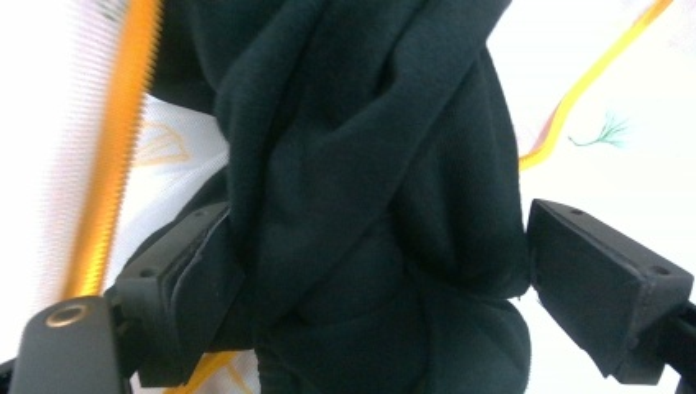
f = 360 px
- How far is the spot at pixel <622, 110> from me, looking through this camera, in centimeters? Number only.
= 15.9
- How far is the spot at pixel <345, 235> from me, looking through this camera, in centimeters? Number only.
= 8.0
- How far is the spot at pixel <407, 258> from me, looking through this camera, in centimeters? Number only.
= 8.8
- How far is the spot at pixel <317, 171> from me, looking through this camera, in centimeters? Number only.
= 7.8
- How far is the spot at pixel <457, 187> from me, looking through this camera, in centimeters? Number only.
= 8.2
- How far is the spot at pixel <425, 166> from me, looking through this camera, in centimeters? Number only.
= 8.1
